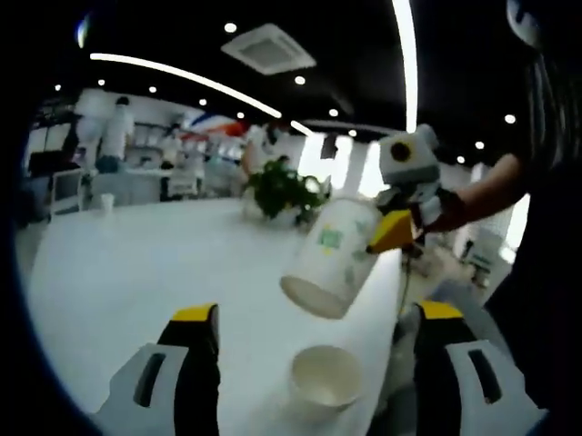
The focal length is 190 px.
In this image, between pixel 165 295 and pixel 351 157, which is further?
pixel 351 157

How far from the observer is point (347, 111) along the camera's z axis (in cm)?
395.4

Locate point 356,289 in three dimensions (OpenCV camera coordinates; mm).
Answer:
(32, 47, 130)

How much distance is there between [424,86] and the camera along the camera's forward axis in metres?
2.082

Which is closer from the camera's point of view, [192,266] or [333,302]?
[333,302]

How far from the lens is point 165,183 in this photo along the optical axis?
214.6 centimetres

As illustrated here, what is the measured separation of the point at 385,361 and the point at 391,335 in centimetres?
7.9

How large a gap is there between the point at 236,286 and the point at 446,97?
3646 millimetres

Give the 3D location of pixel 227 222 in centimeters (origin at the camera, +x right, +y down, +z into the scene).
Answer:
(-37.3, -0.3, 80.6)

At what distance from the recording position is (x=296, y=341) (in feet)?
0.939

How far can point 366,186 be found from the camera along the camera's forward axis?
4.989 m

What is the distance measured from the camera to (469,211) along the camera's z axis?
21.9 centimetres

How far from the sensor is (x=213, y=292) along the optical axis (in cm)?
34.9

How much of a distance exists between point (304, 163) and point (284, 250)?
17.103 ft

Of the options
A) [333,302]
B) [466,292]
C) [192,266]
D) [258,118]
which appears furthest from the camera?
[258,118]

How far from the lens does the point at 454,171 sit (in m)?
4.063

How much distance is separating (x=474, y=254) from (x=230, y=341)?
2.919 metres

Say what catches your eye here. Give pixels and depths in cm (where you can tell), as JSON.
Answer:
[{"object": "plain white paper cup", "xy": [326, 374], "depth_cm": 14.5}, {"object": "small cup", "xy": [107, 201]}, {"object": "potted green plant", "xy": [280, 189], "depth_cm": 77.5}, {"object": "white table", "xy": [136, 273]}]
